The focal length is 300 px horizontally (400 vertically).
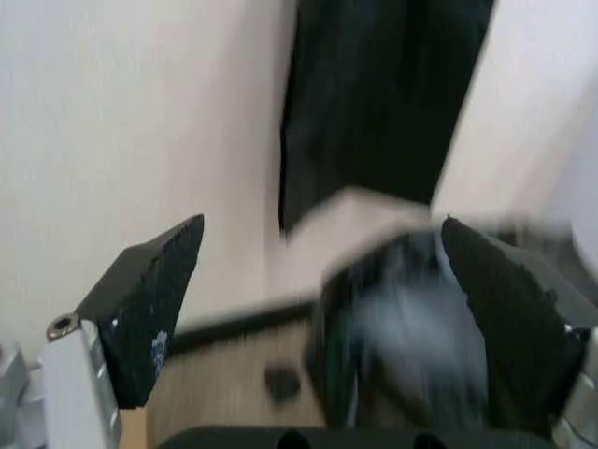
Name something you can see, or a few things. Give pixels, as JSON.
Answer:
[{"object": "blurred bag", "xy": [393, 327]}]

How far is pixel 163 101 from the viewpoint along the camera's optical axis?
33.7 centimetres

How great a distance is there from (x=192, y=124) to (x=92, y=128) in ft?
0.336

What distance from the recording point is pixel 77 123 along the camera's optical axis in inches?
12.33

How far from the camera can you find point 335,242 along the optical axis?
1.760ft

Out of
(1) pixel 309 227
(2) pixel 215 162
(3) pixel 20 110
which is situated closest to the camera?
(3) pixel 20 110

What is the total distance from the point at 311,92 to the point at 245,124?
0.304 feet

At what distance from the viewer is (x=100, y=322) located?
0.070 metres

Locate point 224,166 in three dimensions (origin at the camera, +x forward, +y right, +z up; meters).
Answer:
(0.396, -0.095, 0.060)

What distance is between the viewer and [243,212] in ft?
1.433

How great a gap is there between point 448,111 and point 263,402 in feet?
1.442

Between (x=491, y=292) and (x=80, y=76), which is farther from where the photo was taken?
(x=80, y=76)

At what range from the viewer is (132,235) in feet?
1.269

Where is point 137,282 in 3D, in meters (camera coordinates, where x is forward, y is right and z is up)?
(0.081, -0.043, -0.011)

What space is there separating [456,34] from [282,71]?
0.230m

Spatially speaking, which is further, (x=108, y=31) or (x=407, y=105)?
(x=407, y=105)

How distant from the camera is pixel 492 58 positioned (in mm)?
498

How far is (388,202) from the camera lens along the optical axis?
1.650ft
